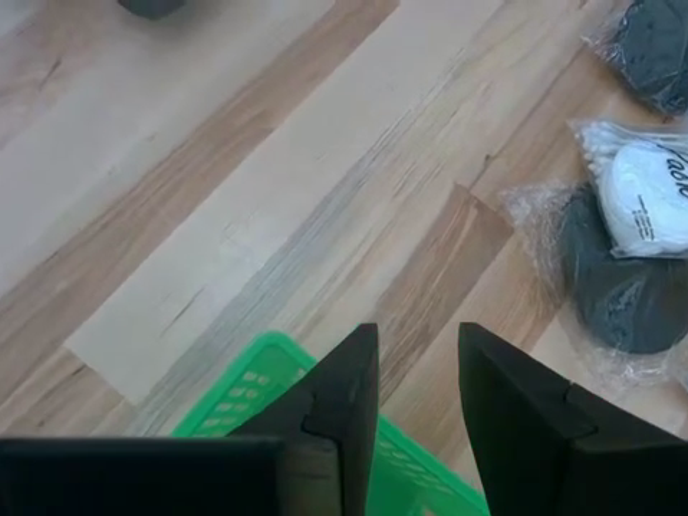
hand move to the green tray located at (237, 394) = 6 centimetres to the left; 5 centimetres down; 5 centimetres forward
